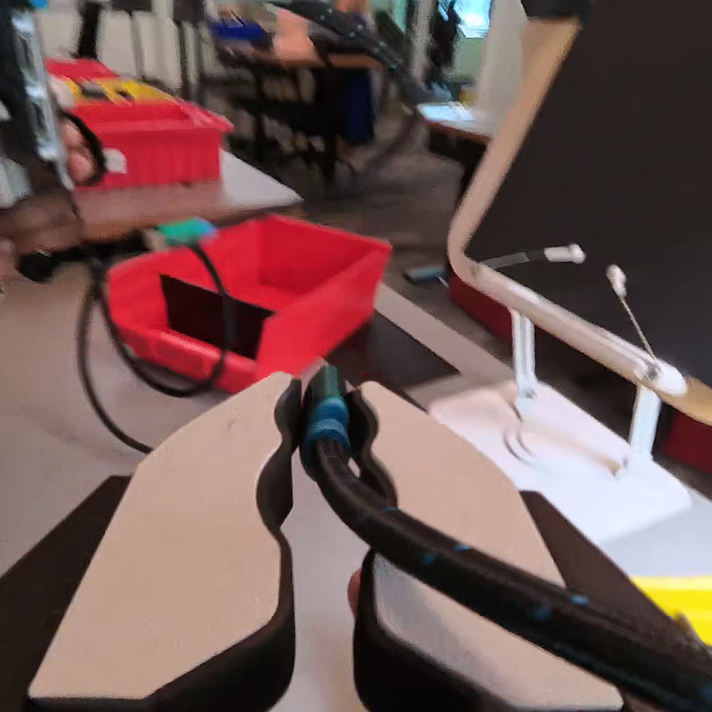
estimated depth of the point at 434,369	72.3 cm
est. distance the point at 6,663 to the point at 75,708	1.1 cm
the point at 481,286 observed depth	55.4 cm
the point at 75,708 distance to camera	5.7 cm
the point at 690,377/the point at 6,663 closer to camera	the point at 6,663
